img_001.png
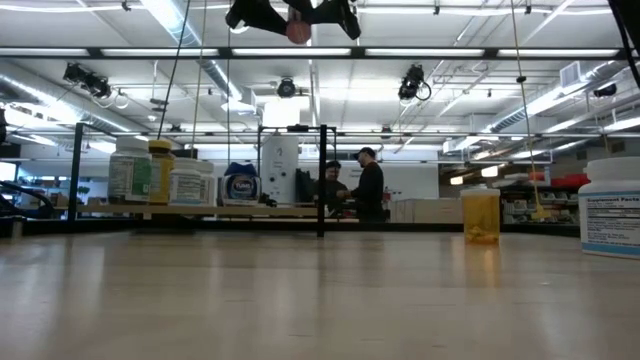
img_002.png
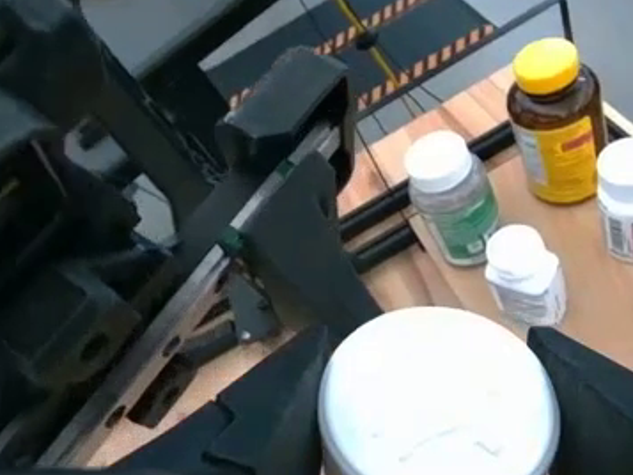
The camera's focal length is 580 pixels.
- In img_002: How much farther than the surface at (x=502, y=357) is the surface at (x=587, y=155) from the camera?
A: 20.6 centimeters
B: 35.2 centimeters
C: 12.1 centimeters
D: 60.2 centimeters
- B: 35.2 centimeters
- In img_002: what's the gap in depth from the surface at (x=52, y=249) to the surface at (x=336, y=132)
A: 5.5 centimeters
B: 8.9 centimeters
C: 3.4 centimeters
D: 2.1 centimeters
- C: 3.4 centimeters
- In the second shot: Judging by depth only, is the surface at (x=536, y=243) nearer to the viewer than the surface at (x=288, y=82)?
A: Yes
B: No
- B: No
